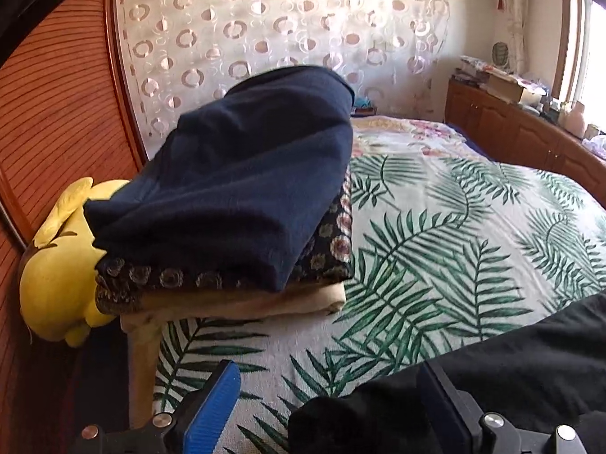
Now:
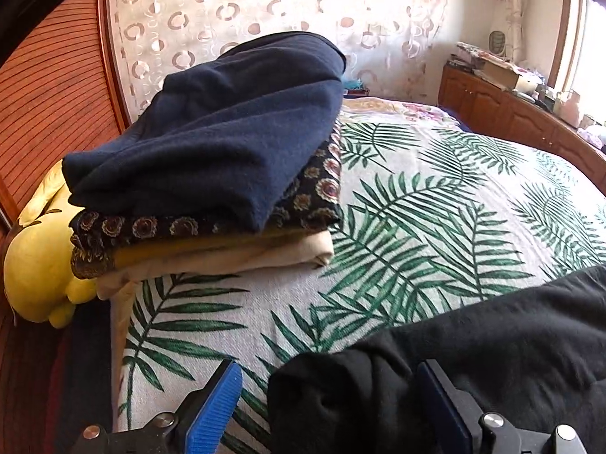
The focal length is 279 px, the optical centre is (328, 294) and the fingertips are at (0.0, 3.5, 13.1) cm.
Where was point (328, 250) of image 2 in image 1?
[341, 299]
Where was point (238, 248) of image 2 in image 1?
[259, 298]
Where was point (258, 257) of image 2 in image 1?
[277, 305]
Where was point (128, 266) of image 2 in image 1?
[155, 308]
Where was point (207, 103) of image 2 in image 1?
[220, 147]
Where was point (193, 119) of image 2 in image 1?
[210, 169]
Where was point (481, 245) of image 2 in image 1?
[484, 284]
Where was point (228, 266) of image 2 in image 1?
[249, 312]
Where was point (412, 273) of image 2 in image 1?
[417, 316]
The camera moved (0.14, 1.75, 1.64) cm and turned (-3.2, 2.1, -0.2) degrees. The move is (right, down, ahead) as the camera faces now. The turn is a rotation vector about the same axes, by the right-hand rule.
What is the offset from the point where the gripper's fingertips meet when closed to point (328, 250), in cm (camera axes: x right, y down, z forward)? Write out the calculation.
Same point in image 1: (341, 299)
Lens distortion: small
With the camera's turn undone = (341, 299) rotated by (3.2, -2.1, 0.2) degrees = (331, 283)
Parallax in y = 283 - 250 = 33 px
Pixels from centre = 283 - 294 = -11 px
Depth = (focal length · move down - pixels from centre · move ahead) / parallax = (279 · 1.75 - (-11) · 1.64) / 33 = (488.25 - (-18.04)) / 33 = 506.29 / 33 = 15.3 cm
Right of the camera = (x - centre x) · depth / focal length = (328 - 328) · 15.3 / 279 = 0.0 cm
Down from the camera = (y - centre y) · depth / focal length = (250 - 294) · 15.3 / 279 = -2.4 cm
Offset = (right, down, depth) - fingertips = (0.0, -2.4, 15.3) - (0.0, 3.5, 13.1) = (0.0, -5.9, 2.2) cm
Would the fingertips close on that exact spot? no
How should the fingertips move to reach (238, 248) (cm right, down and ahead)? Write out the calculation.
Same point in image 1: (259, 298)
Lens distortion: small
With the camera's turn undone = (259, 298) rotated by (3.2, -2.1, 0.2) degrees = (248, 282)
Parallax in y = 282 - 248 = 34 px
Pixels from centre = 282 - 294 = -12 px
Depth = (focal length · move down - pixels from centre · move ahead) / parallax = (279 · 1.75 - (-12) · 1.64) / 34 = (488.25 - (-19.68)) / 34 = 507.93 / 34 = 14.9 cm
Right of the camera ≈ -5.0 cm
Down from the camera ≈ -2.6 cm
Offset = (right, down, depth) - fingertips = (-5.0, -2.6, 14.9) - (0.0, 3.5, 13.1) = (-5.0, -6.1, 1.8) cm
Would the fingertips close on that exact spot? no
